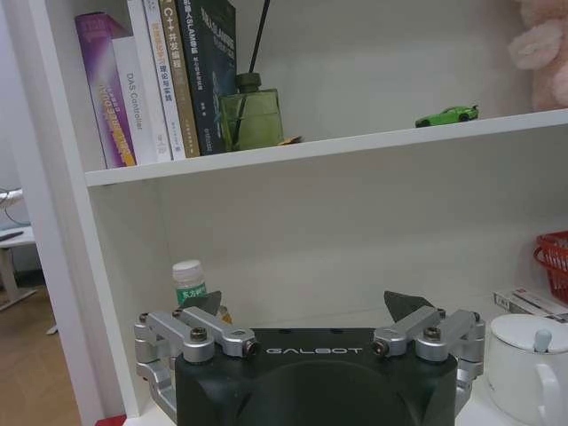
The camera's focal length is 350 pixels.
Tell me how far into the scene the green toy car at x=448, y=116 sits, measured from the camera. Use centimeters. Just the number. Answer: 47.6
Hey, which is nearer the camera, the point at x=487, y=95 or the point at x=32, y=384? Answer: point at x=487, y=95
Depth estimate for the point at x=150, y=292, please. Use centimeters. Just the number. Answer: 58.1
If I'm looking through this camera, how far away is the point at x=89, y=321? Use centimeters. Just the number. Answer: 72.4
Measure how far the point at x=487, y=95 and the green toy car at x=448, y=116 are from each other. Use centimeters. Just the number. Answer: 24.8
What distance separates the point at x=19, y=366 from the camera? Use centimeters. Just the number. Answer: 218.0
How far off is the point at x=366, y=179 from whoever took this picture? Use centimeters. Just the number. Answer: 67.4
